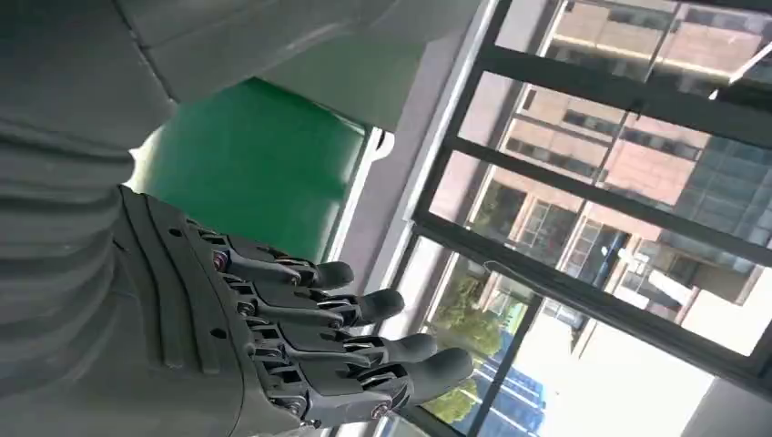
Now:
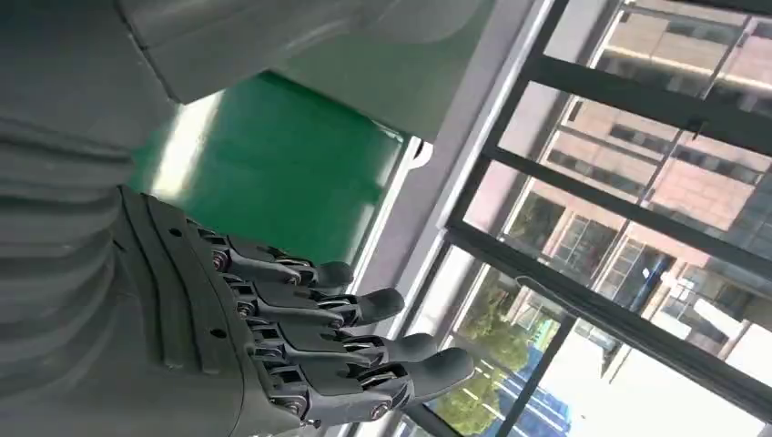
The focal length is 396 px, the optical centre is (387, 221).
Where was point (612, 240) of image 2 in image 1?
[572, 222]
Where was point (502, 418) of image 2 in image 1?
[479, 402]
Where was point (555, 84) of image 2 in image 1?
[508, 73]
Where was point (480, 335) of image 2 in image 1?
[454, 324]
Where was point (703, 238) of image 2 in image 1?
[654, 213]
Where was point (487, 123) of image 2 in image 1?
[446, 114]
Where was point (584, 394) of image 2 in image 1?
[556, 371]
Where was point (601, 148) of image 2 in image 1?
[556, 134]
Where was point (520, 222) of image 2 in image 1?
[484, 210]
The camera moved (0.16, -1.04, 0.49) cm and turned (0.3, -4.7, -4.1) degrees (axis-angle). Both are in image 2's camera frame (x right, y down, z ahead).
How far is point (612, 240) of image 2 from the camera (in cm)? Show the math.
Same point in image 1: (572, 222)
Lens distortion: small
With the camera's turn undone = (572, 222) rotated by (-0.3, 4.7, 4.1) degrees = (613, 239)
Parallax in x = 613 - 612 = 1 px, too small to triangulate
Depth by eye ~ 222.5 cm
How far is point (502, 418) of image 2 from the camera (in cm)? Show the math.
Same point in image 1: (479, 402)
Lens distortion: small
With the camera's turn undone = (479, 402) rotated by (-0.3, 4.7, 4.1) degrees = (501, 416)
Parallax in y = 416 - 418 = -2 px, too small to triangulate
Depth by eye ~ 238.1 cm
